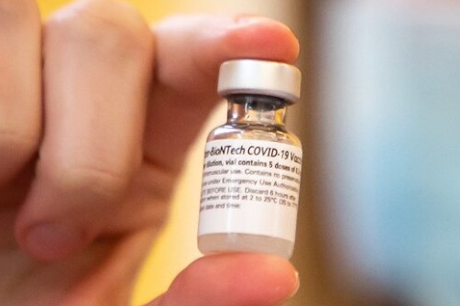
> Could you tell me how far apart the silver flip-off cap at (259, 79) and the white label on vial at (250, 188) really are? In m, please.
0.02 meters
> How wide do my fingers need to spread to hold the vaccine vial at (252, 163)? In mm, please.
16 millimeters
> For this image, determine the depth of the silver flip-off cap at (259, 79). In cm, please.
15 centimeters
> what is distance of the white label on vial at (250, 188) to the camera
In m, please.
0.14 meters
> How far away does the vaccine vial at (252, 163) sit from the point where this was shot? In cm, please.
14 centimeters
